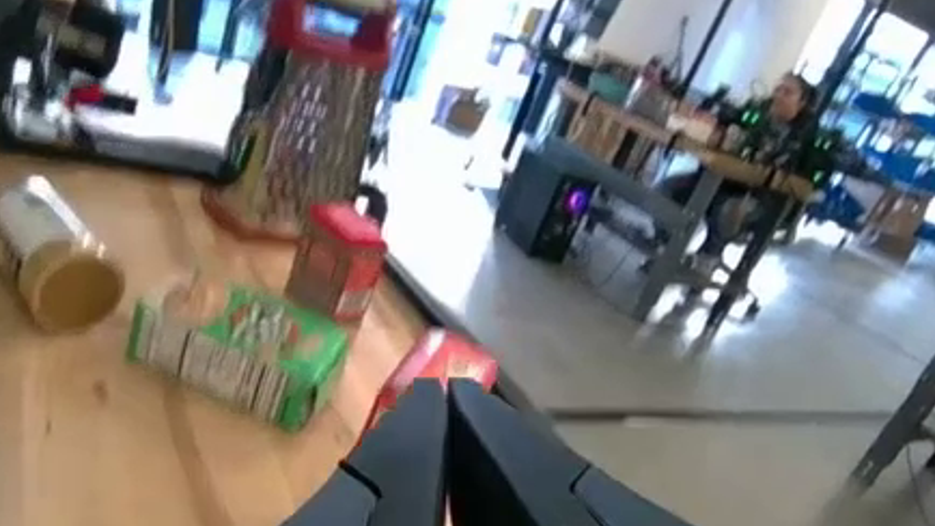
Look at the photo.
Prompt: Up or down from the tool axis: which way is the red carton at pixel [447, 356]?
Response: down

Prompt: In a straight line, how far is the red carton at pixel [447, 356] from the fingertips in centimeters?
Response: 20.0 cm

